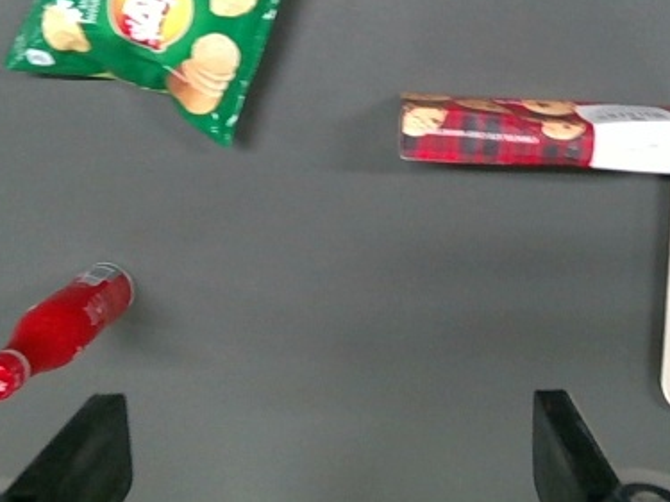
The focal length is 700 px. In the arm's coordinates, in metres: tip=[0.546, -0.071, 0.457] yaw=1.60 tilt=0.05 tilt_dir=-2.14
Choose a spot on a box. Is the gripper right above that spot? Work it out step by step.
Box: pixel (551, 133)
Where the gripper would land: (379, 159)
Gap right in the image ≈ 0.129 m
Gap up in the image ≈ 0.030 m
Image right, in the arm's axes = (cos(yaw), sin(yaw)) = (cos(1.60), sin(1.60)) = (-0.029, 1.000)
Image up, in the arm's axes = (-sin(yaw), cos(yaw)) = (-1.000, -0.029)
Move = gap right · image right + gap up · image up = 0.129 · (-0.029, 1.000) + 0.030 · (-1.000, -0.029) = (-0.034, 0.128) m
Target = tip + move = (0.546, -0.071) + (-0.034, 0.128) = (0.512, 0.057) m
Length of the move = √((-0.034)² + 0.128²) = 0.132 m
Lined up (within 0.02 m)? 0.132 ≥ 0.02, so no
